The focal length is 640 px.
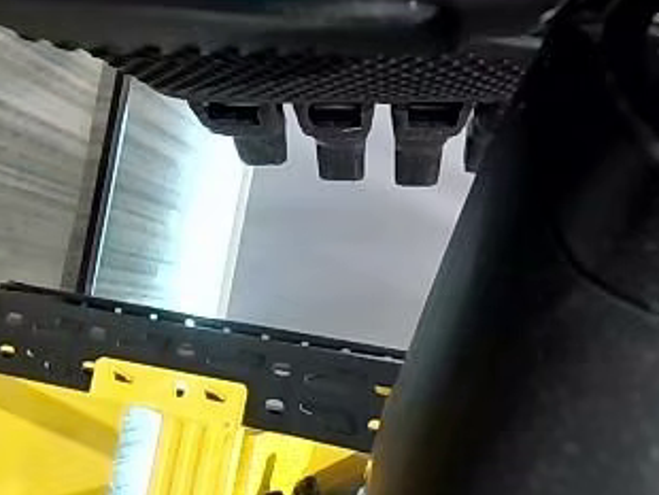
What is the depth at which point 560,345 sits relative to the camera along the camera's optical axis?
0.216ft

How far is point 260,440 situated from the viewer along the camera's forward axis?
0.36 metres

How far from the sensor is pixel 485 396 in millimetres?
73

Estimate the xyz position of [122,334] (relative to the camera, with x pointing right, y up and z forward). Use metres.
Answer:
(-0.119, -0.051, 0.390)

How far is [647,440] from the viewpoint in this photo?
6.7cm

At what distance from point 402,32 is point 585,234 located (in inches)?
1.04

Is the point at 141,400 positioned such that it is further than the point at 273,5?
Yes

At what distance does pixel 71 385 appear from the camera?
15.71 inches

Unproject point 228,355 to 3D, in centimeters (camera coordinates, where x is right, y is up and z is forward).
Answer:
(-5.5, -6.0, 36.7)

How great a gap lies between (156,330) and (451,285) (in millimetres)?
329

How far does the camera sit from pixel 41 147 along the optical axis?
96.6cm

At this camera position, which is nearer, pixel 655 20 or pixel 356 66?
pixel 655 20

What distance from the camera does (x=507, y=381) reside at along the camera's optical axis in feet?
0.23

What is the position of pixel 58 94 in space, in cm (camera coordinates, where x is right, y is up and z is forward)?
(-39.4, 22.4, 98.1)

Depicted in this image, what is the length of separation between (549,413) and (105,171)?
105.1 centimetres

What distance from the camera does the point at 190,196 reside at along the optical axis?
1206mm

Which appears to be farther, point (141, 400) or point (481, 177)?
point (141, 400)

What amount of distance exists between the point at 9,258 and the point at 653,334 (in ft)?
3.31

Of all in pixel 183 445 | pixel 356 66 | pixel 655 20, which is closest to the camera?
pixel 655 20

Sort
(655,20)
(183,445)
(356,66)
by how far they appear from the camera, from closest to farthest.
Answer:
1. (655,20)
2. (356,66)
3. (183,445)

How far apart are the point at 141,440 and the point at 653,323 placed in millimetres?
371

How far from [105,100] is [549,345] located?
108.9 centimetres

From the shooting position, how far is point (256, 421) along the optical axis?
0.36m
